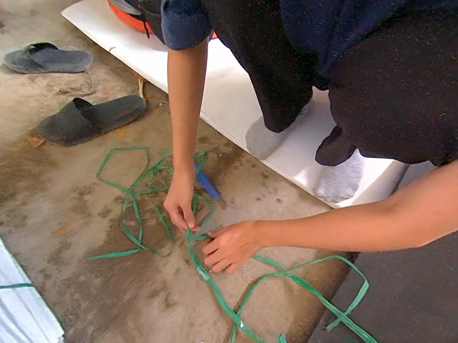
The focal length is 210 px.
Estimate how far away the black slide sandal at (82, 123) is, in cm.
59.4
